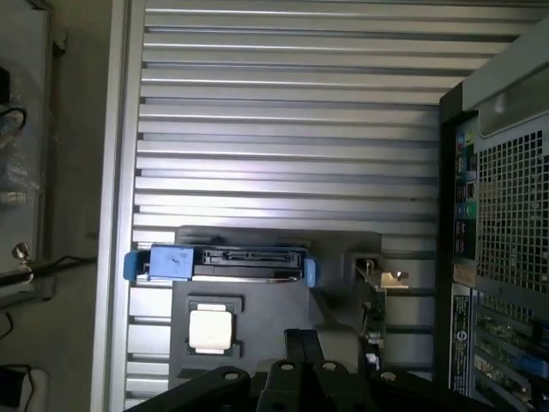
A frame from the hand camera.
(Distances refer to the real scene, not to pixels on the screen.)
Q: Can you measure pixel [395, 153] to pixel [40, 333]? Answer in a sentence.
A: Pixel [40, 333] lies at a distance from pixel [395, 153] of about 139.2 centimetres.
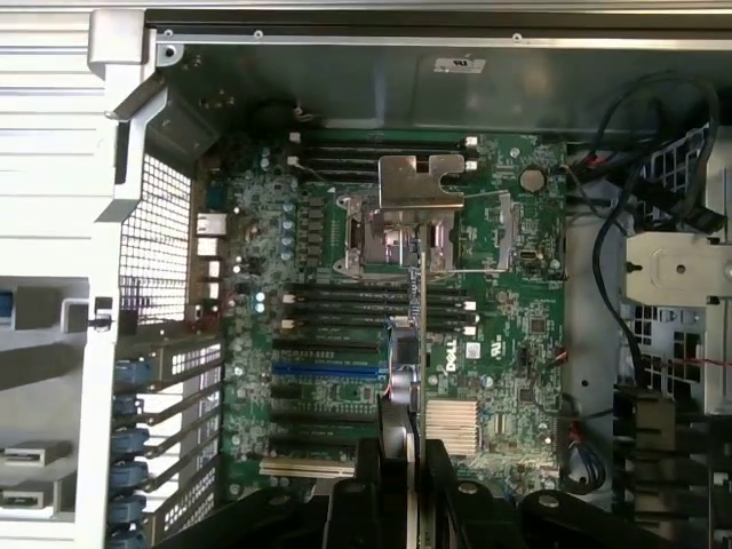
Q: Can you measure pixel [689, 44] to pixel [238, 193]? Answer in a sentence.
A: Pixel [238, 193] lies at a distance from pixel [689, 44] of about 32.7 centimetres.
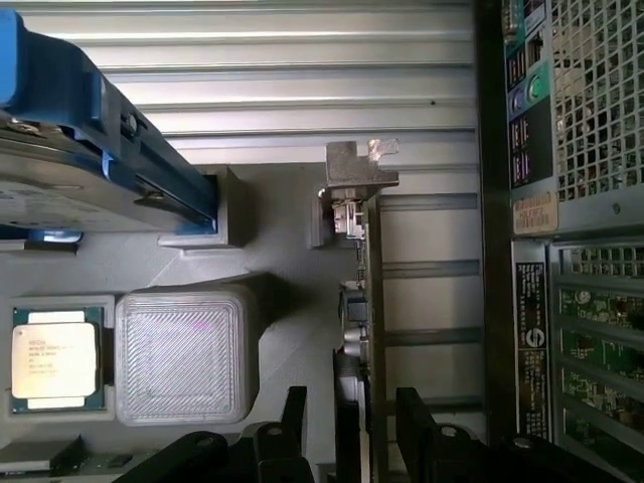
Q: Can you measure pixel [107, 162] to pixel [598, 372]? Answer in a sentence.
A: Pixel [598, 372] lies at a distance from pixel [107, 162] of about 21.8 centimetres.
